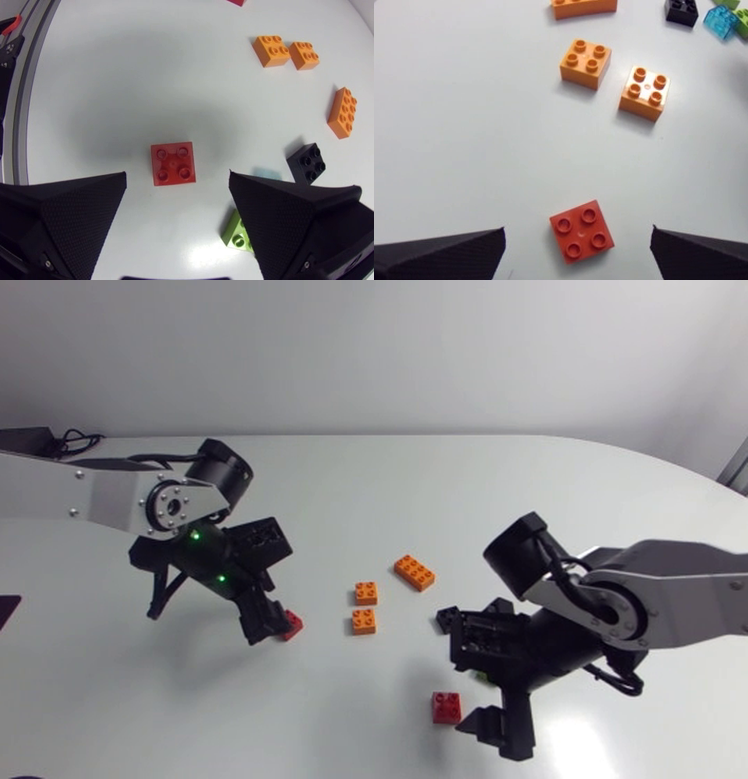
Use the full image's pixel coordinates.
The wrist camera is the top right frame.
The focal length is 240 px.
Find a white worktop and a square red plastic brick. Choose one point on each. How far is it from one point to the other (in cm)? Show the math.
White worktop: pixel (408, 138), depth: about 18.2 cm
Square red plastic brick: pixel (582, 229), depth: about 14.2 cm
Difference across the image: about 17.3 cm
Depth difference = 18.2 - 14.2 = 4.0 cm
Total distance = sqrt(difference across the image^2 + depth difference^2) = sqrt(17.3^2 + 4.0^2) = 17.8 cm
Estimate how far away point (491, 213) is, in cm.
16.4
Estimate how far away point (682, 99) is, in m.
0.178
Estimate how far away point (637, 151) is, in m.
0.170
